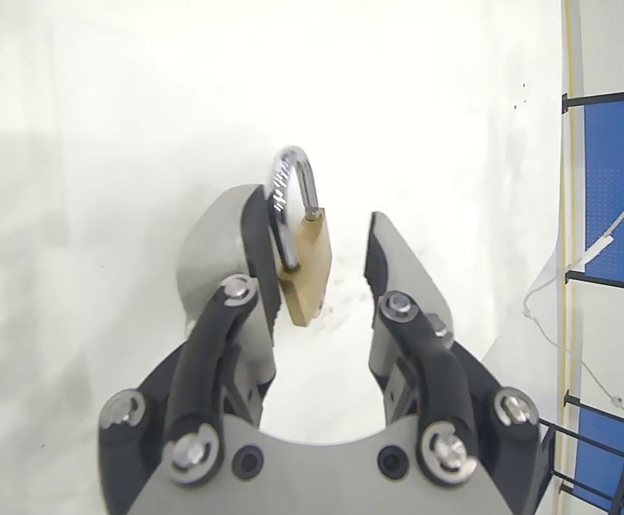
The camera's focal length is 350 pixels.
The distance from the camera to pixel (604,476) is 327.2 centimetres.
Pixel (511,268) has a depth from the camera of 40.6 centimetres.
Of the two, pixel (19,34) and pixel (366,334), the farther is pixel (366,334).
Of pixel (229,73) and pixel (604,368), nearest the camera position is pixel (229,73).
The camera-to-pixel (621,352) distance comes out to 270.2 centimetres.
